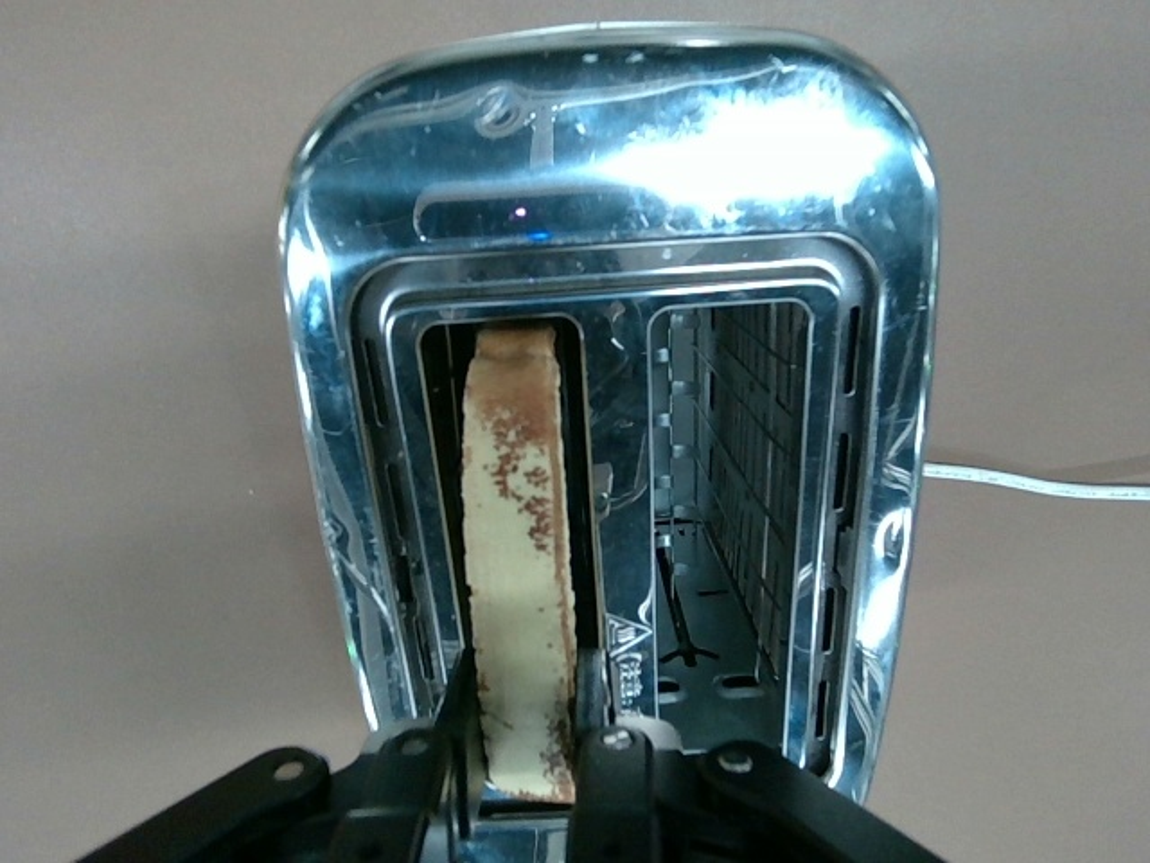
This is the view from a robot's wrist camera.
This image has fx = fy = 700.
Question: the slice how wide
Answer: The true width of the slice is 2.0 cm.

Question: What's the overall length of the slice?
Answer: Lengthwise, the slice comes in at around 10.1 cm.

